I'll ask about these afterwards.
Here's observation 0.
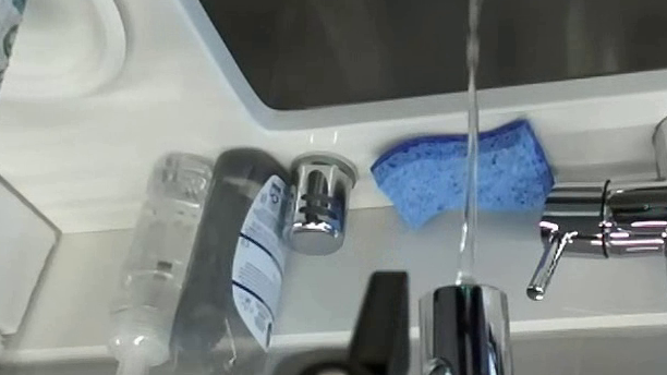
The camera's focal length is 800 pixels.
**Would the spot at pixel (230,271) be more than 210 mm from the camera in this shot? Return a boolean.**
True

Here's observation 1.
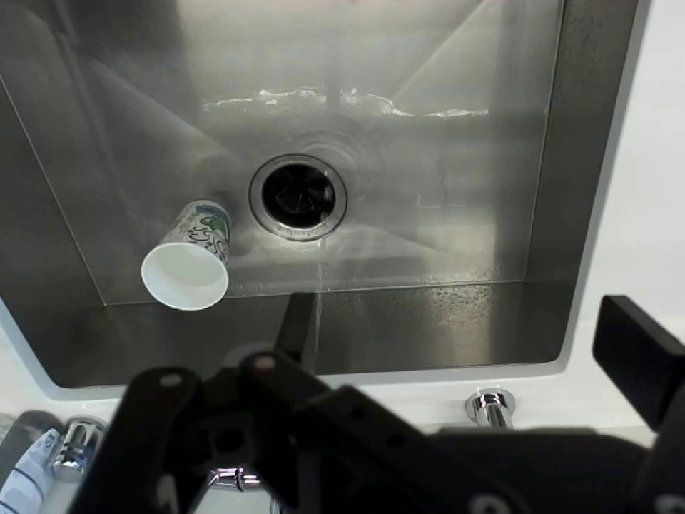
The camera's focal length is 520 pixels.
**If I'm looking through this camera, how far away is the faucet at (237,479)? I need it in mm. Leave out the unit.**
518

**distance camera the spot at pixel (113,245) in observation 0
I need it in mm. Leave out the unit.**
643

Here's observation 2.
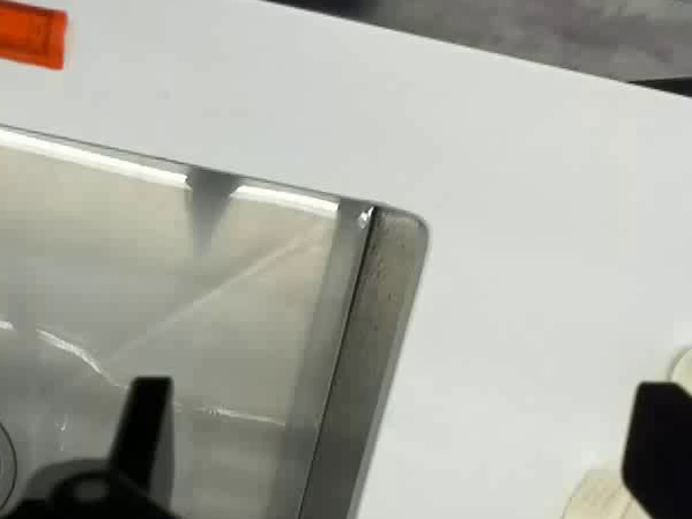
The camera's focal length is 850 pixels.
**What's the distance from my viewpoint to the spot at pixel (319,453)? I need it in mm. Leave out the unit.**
614

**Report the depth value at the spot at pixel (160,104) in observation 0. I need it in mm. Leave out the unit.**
526

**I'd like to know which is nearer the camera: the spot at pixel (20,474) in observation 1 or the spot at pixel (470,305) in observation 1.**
spot at pixel (20,474) in observation 1

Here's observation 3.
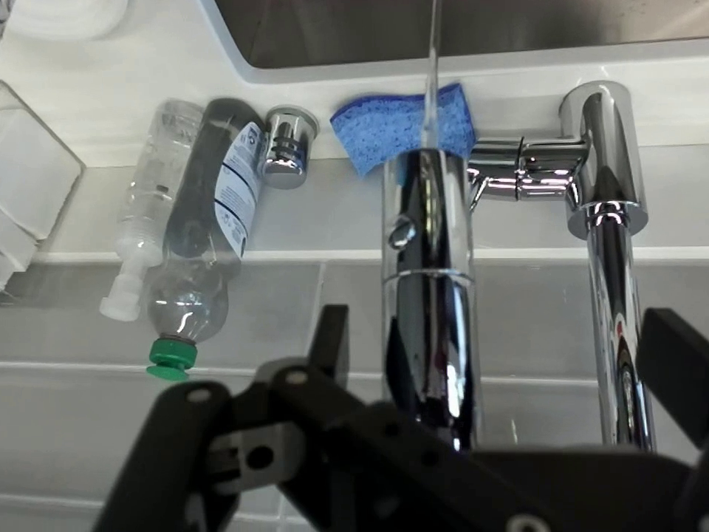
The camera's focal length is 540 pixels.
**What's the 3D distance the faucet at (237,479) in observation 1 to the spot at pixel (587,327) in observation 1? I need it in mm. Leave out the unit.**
374

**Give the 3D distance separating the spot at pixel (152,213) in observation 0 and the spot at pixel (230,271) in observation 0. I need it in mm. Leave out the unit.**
98

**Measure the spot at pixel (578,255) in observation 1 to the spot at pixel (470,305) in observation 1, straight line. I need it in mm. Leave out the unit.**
187

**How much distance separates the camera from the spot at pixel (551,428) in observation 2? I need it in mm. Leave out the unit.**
481

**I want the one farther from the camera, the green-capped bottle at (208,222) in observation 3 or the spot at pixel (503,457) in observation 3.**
green-capped bottle at (208,222) in observation 3

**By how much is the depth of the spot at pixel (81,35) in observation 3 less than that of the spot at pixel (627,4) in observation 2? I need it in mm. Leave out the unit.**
1031

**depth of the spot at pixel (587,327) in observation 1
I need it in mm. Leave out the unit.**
507

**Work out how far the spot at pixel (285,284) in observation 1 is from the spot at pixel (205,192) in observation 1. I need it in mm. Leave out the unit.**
158

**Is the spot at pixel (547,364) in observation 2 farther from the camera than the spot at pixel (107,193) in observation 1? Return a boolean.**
False

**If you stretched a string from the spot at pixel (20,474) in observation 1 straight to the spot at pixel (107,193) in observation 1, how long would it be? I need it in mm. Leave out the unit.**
301

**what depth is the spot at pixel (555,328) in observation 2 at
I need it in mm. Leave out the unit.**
469

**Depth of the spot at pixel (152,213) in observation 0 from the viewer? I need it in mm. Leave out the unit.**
559

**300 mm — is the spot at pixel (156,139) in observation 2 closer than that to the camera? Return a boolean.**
False

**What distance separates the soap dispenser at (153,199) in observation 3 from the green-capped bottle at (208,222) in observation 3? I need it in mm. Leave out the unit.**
67

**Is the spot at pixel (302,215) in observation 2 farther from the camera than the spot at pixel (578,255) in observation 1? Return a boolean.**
True

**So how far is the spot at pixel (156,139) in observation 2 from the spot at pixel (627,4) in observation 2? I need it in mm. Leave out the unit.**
1201

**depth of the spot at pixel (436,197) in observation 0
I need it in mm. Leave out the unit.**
528

